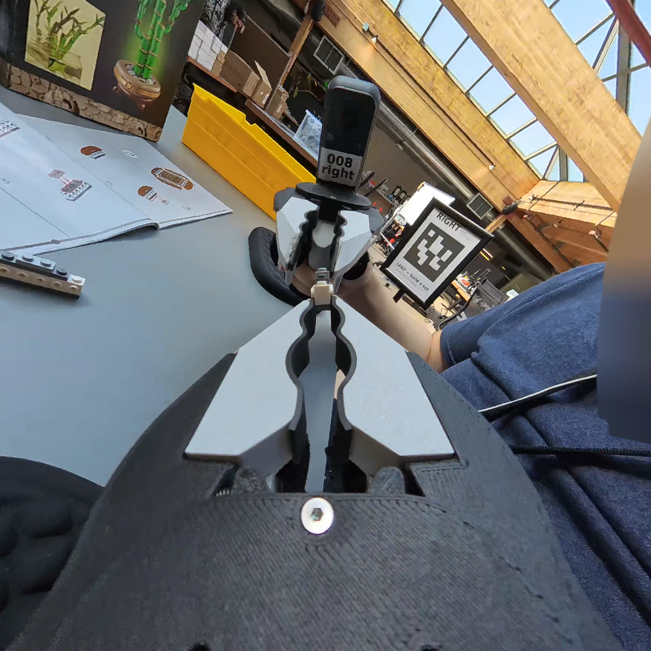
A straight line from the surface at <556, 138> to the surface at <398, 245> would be 4.441 metres long.
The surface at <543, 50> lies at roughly 3.211 metres from the camera.
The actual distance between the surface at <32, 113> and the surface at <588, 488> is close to 0.604 metres.
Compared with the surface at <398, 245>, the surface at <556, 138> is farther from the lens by 2.627 metres.
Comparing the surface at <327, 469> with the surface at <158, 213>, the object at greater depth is the surface at <158, 213>.
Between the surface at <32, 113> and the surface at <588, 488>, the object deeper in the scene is the surface at <32, 113>.
